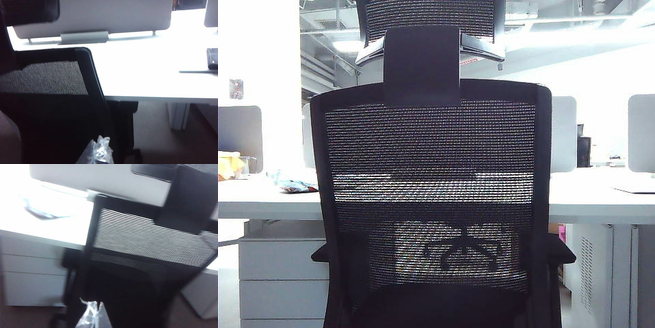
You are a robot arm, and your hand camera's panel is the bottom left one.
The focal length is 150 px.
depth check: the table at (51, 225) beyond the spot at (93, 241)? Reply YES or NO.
YES
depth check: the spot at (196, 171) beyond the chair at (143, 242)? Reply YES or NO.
NO
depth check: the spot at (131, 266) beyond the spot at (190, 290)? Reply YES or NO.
NO
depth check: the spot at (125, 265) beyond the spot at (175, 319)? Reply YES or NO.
NO
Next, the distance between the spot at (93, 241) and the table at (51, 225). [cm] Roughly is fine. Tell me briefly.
Around 29 cm.
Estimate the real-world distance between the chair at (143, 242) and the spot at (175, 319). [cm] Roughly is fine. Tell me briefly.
About 116 cm apart.
